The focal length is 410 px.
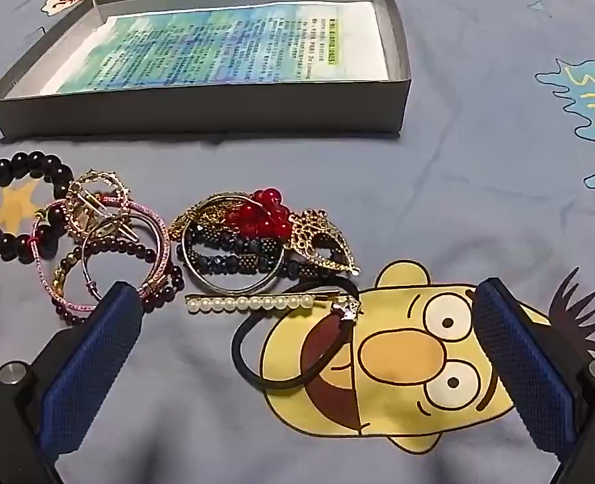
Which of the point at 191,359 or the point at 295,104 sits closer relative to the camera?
the point at 191,359

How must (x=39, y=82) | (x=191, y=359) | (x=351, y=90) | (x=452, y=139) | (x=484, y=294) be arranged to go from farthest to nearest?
(x=39, y=82)
(x=452, y=139)
(x=351, y=90)
(x=191, y=359)
(x=484, y=294)

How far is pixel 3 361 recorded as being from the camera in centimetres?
17.2

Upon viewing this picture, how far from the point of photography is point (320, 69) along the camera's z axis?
0.270 meters

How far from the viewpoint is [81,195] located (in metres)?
0.205

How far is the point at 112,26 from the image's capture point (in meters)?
0.344

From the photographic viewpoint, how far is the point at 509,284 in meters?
0.176

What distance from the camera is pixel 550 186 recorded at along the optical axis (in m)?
0.206

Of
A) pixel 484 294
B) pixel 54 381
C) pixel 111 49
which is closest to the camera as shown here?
pixel 54 381

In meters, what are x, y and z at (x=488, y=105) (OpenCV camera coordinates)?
(0.129, -0.088, 0.244)

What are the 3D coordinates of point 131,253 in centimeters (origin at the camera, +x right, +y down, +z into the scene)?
(-8.4, 0.8, 19.9)

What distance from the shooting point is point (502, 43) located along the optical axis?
11.41 inches

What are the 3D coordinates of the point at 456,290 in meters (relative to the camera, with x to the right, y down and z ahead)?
(0.072, 0.024, 0.178)

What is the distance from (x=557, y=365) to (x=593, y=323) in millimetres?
133

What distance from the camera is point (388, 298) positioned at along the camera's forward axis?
0.182 meters

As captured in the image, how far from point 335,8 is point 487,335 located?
327mm

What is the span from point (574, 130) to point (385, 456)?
237 millimetres

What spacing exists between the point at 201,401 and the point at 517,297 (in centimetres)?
15.0

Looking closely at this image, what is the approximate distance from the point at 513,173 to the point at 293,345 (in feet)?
0.503

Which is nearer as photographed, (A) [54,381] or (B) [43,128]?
(A) [54,381]

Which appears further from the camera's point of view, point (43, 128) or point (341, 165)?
point (43, 128)

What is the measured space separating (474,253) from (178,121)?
179mm

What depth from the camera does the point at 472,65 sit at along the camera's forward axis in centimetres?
27.0
